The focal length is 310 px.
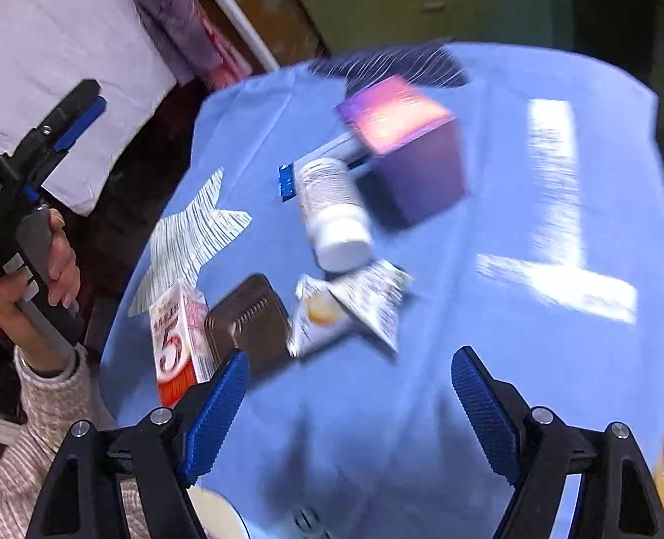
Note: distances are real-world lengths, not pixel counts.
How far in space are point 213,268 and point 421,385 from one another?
0.745ft

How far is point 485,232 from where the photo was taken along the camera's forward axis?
0.194 metres

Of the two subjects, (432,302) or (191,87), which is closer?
(432,302)

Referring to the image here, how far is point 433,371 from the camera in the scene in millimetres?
173

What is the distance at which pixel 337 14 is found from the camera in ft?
3.922

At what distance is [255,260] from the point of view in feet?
0.903

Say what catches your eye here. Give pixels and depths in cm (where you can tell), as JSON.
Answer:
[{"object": "red-and-white carton", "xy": [179, 341], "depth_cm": 22.6}, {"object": "blue-capped tube", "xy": [289, 181]}, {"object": "brown case", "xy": [249, 321], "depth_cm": 21.3}, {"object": "blue-clothed table", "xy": [524, 184], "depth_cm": 19.4}, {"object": "white bottle", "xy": [334, 209], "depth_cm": 20.1}, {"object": "crumpled wrapper", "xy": [349, 304], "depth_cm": 18.7}]

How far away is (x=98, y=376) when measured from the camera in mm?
332

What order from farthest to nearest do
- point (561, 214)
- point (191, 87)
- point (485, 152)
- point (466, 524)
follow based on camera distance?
point (191, 87)
point (485, 152)
point (561, 214)
point (466, 524)

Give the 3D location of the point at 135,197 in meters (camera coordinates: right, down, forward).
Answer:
(-1.442, -0.532, 1.882)

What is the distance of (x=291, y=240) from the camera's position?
0.266 meters

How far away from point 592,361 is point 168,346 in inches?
12.23

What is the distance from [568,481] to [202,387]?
198 millimetres

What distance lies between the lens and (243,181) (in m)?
0.339

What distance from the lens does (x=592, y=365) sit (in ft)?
0.419

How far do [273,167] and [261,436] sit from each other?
0.268 m

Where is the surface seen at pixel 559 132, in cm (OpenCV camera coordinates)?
(19.5, -12.1, 19.3)

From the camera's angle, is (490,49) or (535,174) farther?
(490,49)
